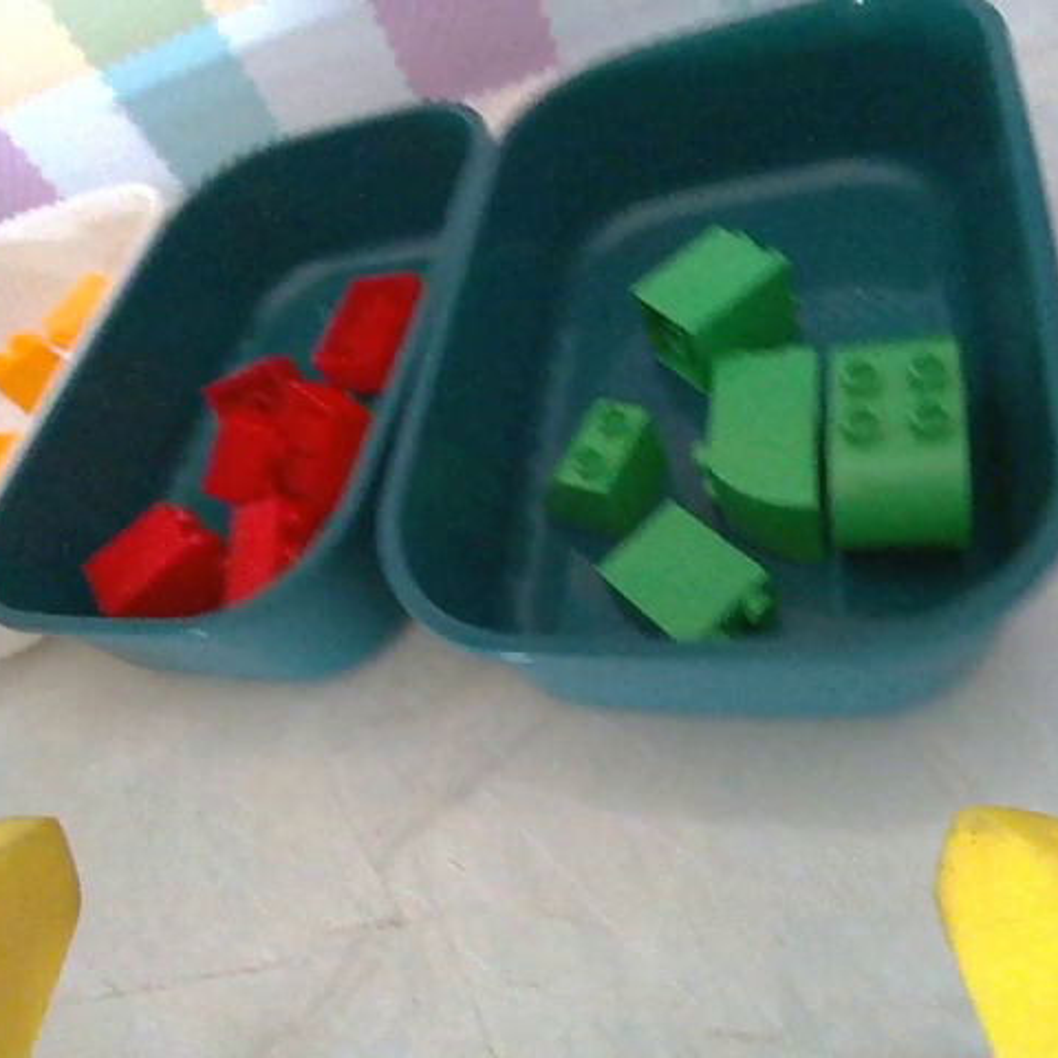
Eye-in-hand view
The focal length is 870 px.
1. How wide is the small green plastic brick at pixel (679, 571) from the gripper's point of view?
42 mm
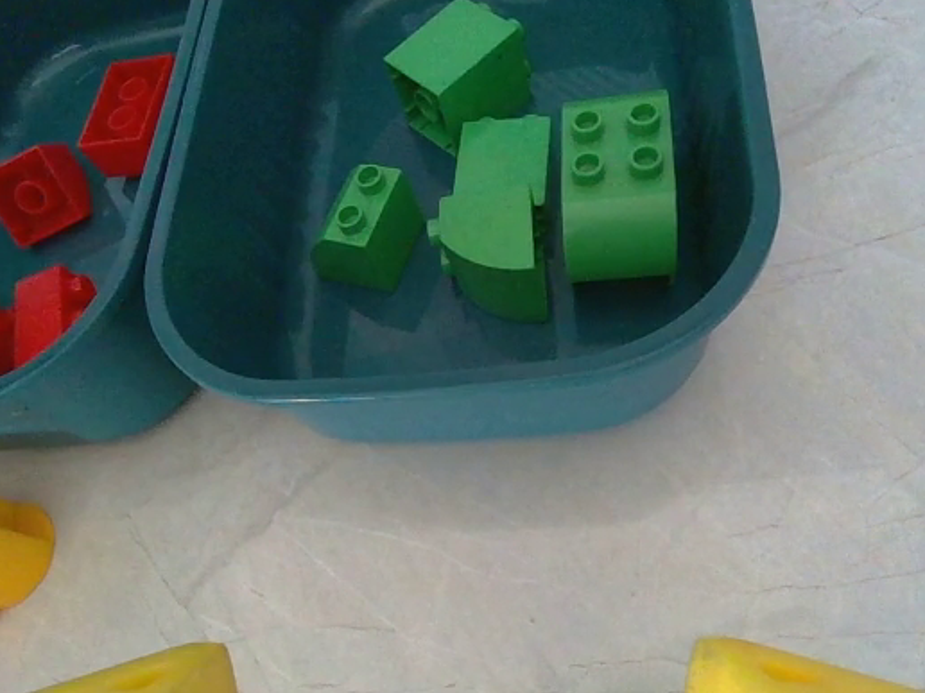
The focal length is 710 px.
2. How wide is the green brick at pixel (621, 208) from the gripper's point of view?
30 mm
